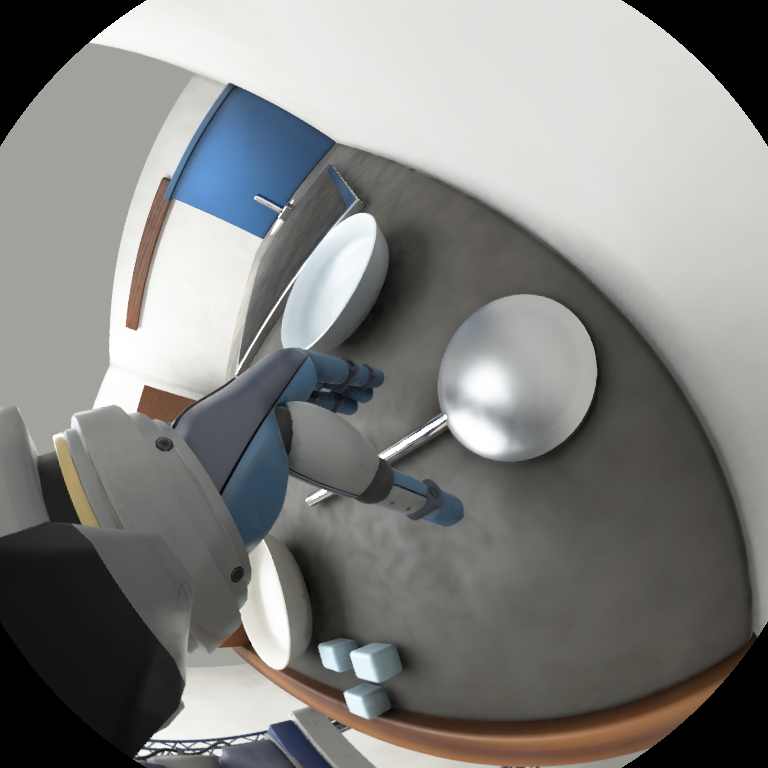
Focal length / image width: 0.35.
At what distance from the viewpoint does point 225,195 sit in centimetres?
111.6

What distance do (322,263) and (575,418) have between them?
0.348m

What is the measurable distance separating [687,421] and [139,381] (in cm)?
463.6

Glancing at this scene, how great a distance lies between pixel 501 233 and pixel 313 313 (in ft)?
0.835

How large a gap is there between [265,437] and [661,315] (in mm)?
157

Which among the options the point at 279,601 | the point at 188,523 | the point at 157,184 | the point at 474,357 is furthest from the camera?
the point at 157,184

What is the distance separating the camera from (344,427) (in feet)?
0.281

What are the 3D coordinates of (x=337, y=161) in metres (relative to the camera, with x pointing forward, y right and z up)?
(0.758, -0.171, 0.820)

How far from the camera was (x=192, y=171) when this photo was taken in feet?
3.004

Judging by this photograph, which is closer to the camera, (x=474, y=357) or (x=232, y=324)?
(x=474, y=357)

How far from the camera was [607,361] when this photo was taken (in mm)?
110

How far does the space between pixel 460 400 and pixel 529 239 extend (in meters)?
0.132

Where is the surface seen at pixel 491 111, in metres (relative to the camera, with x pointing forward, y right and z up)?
(0.066, 0.045, 0.114)

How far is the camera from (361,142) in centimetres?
46.2

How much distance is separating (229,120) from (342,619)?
6.121 ft

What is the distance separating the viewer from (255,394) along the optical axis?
0.074m

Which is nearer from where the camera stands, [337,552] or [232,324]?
[337,552]

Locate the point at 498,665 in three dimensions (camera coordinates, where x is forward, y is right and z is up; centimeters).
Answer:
(8.9, 6.9, -16.9)

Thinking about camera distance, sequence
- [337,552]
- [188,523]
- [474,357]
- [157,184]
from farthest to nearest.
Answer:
1. [157,184]
2. [337,552]
3. [474,357]
4. [188,523]

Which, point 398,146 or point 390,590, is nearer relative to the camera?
point 390,590

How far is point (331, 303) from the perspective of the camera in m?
0.339

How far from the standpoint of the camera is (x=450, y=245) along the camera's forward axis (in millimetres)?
220

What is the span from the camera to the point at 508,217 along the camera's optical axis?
0.619 feet
